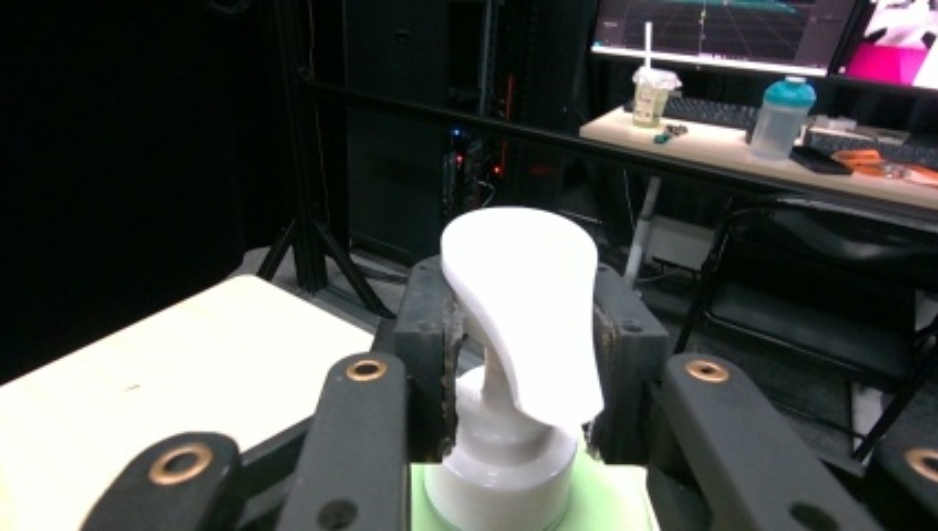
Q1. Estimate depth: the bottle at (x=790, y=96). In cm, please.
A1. 93.1 cm

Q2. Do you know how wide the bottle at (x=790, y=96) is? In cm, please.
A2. 8.0 cm

